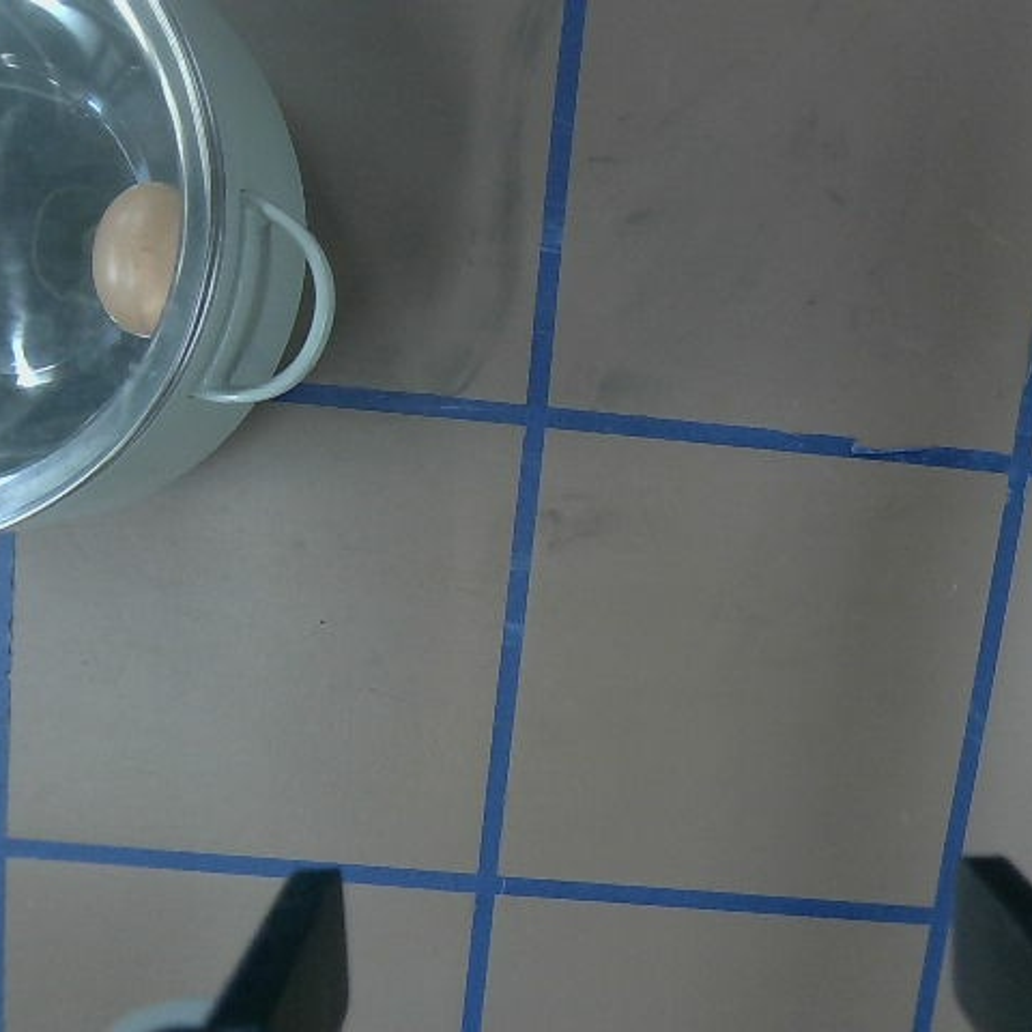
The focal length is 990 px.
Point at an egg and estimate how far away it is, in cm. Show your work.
Position in the image: (138, 237)
Endpoints: (123, 328), (147, 184)
Apparent size = sqrt((147 - 123)^2 + (328 - 184)^2) = 146 px
Real size ≈ 5.7 cm
Distance from the camera = focal length * real size / apparent size = 990 * 5.7 / 146 = 38.7 cm
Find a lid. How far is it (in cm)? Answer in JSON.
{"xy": [24, 112], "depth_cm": 40.5}
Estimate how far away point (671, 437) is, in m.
0.48
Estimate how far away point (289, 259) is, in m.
0.39
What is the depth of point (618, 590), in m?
0.49
